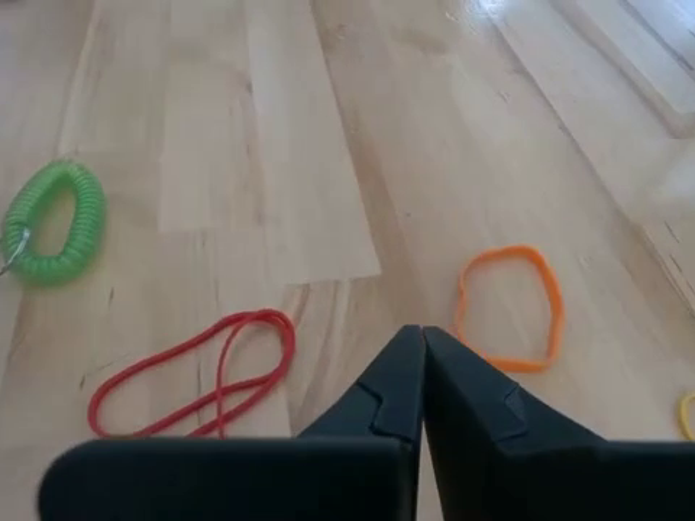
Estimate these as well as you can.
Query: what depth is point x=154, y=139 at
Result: 9.5 in from the camera.
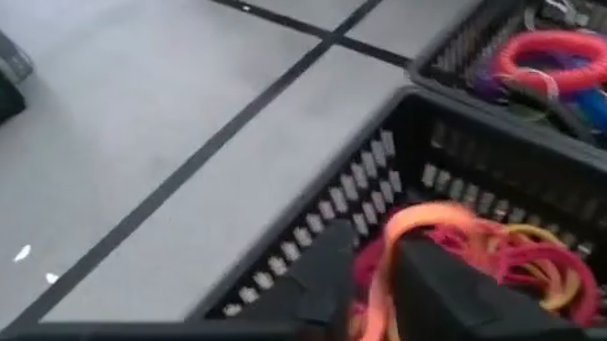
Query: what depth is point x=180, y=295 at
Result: 50.3 in from the camera.
